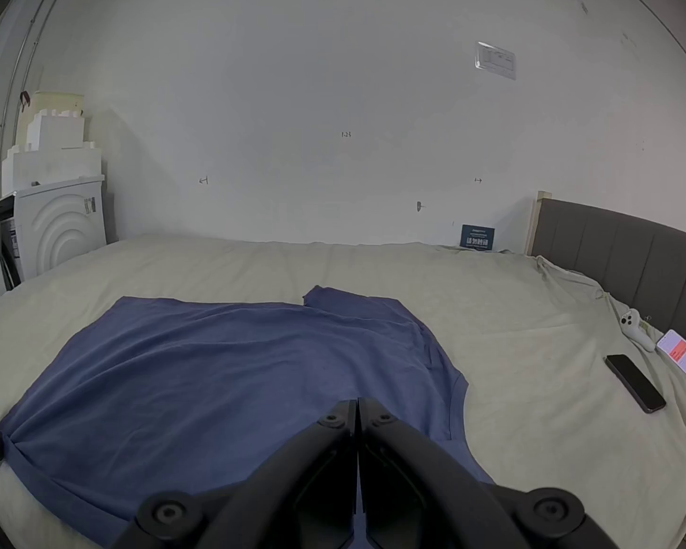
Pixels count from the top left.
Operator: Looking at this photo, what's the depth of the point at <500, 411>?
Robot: 0.276 meters
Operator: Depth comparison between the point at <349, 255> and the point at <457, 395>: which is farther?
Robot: the point at <349, 255>
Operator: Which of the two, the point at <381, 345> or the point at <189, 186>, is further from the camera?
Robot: the point at <189, 186>
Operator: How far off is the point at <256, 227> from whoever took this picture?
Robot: 1.149 meters
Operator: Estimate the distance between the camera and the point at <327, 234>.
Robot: 1.158 meters
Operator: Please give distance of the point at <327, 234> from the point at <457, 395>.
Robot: 0.940 meters
